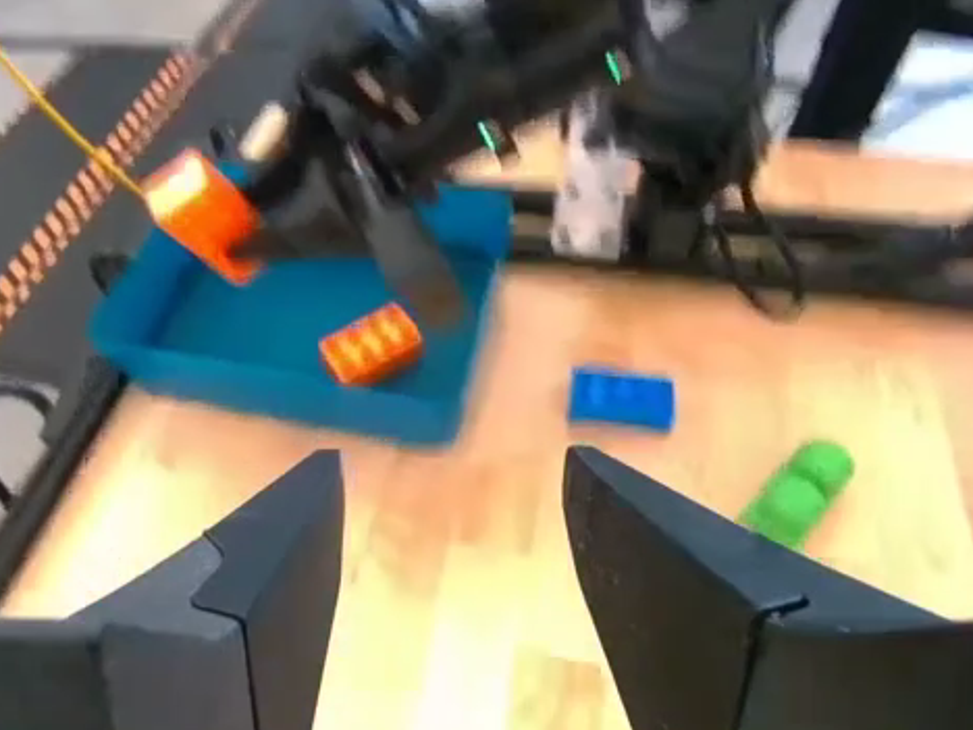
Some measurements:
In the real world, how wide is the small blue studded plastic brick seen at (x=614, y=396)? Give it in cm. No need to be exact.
3 cm.
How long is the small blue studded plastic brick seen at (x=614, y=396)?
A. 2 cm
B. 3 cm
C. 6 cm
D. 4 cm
C. 6 cm
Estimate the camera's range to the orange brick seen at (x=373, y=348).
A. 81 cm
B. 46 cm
B. 46 cm
